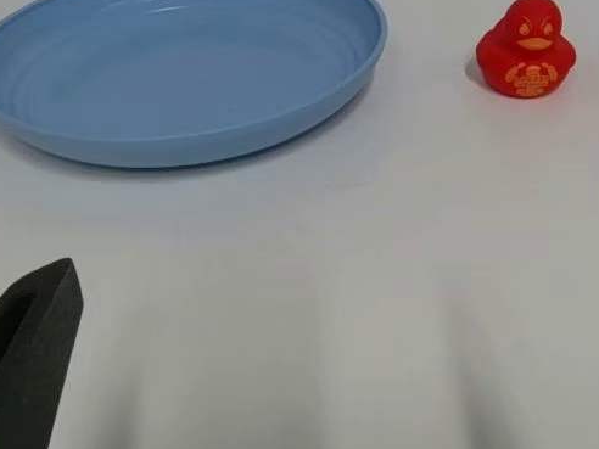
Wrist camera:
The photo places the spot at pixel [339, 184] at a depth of 0.330 meters.
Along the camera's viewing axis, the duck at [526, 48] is 0.366 meters out.
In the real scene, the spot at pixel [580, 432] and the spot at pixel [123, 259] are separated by 0.174 meters, point to point.
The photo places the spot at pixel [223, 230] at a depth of 0.309 meters.
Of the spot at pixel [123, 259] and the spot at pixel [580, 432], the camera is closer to the spot at pixel [580, 432].
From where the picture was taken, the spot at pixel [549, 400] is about 0.227 meters away.
